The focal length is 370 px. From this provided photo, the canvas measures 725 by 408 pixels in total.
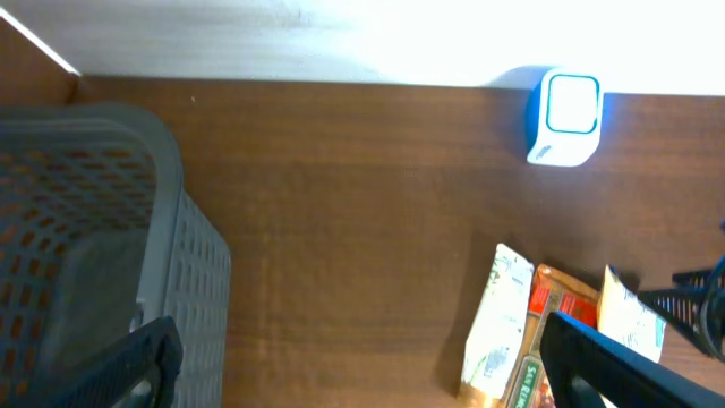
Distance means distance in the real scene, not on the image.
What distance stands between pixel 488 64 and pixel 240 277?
500 mm

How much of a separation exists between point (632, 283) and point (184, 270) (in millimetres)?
588

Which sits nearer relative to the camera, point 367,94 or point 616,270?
point 616,270

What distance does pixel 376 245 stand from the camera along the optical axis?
54.7cm

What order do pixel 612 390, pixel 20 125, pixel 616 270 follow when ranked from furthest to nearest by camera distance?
pixel 616 270 > pixel 20 125 > pixel 612 390

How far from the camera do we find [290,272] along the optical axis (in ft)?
1.754

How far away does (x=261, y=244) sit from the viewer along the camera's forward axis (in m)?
0.548

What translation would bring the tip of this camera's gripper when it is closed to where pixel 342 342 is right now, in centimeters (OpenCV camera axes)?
(-2.9, 15.4, 40.8)

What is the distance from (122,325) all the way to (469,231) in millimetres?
505

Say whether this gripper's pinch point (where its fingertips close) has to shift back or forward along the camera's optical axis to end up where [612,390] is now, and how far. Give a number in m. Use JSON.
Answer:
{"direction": "back", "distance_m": 0.029}

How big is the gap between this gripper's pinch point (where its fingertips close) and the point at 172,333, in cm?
4.9

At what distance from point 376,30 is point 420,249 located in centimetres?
32.3

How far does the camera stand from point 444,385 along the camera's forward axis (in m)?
0.486

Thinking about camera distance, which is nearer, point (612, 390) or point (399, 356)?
point (612, 390)

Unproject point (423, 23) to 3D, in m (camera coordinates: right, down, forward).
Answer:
(0.081, -0.253, 0.508)

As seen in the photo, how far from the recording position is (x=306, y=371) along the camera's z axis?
49.2 cm

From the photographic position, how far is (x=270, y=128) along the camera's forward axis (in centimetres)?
60.9

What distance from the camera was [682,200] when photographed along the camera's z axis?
56.8 cm

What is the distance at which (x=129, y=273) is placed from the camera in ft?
1.699

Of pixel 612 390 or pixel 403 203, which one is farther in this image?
pixel 403 203

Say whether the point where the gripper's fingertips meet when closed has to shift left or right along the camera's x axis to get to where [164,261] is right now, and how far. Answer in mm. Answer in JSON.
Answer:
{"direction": "left", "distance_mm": 139}

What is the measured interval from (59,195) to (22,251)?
10.1 cm

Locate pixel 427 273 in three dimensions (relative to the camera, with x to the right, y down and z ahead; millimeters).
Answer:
(91, 98, 533)

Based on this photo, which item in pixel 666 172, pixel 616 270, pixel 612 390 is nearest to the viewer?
pixel 612 390

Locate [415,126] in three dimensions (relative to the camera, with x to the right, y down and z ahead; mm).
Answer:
(84, -131, 609)

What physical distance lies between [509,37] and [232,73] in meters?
0.446

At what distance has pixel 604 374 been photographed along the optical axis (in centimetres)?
6.9
